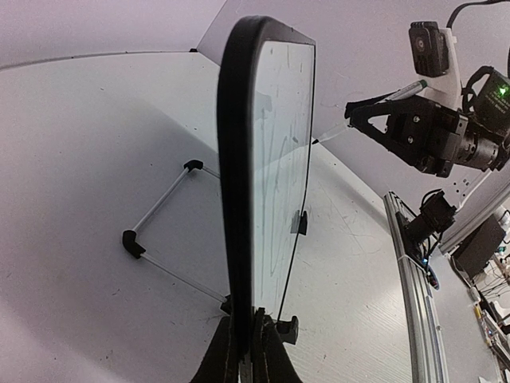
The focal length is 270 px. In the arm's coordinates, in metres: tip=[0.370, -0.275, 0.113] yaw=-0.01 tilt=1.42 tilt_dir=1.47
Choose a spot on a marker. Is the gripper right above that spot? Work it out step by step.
Marker: pixel (417, 87)
Going straight down, the gripper lands at: (164, 375)
Gap right in the picture ≈ 0.117 m
Gap up in the picture ≈ 0.189 m
Picture right, in the arm's axes = (cos(yaw), sin(yaw)) = (cos(-0.01), sin(-0.01)) = (1.000, -0.010)
Picture up, in the arm's axes = (-sin(yaw), cos(yaw)) = (0.010, 1.000)
Move = gap right × picture right + gap up × picture up = 0.117 × (1.000, -0.010) + 0.189 × (0.010, 1.000) = (0.119, 0.188) m
New position = tip + move = (0.370, -0.275) + (0.119, 0.188) = (0.489, -0.087) m
Distance to move = √(0.119² + 0.188²) = 0.222 m
Lined up (within 0.02 m)? 0.222 ≥ 0.02, so no
